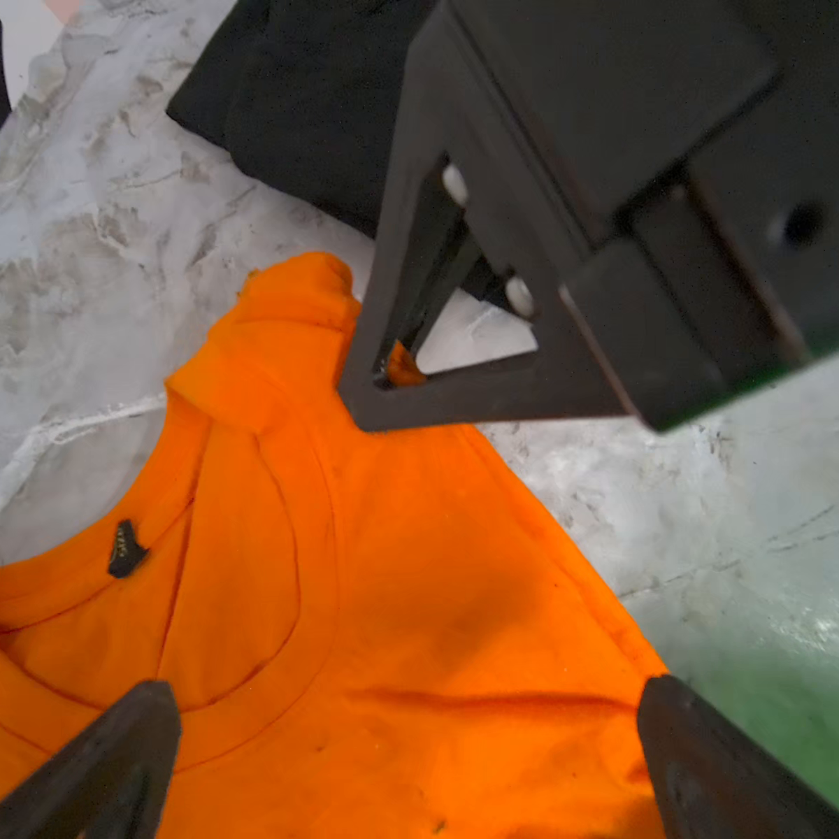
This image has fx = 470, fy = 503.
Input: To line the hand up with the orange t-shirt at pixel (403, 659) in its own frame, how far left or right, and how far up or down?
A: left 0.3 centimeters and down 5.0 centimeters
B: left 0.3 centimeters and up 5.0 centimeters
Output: A
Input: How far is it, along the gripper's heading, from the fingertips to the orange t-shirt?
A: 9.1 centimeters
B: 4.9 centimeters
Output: B
